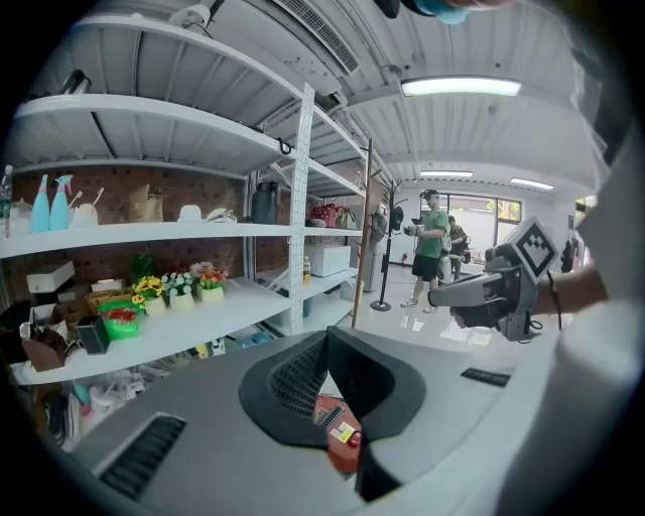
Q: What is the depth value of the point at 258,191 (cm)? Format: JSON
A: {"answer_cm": 68.7}
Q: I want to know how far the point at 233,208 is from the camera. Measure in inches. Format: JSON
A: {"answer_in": 42.9}
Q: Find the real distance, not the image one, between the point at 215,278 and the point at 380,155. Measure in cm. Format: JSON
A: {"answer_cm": 399.4}
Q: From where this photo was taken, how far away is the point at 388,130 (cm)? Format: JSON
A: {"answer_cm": 213.3}
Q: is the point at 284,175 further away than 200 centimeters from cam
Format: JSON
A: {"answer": false}
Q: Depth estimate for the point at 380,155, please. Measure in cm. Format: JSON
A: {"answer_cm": 313.6}
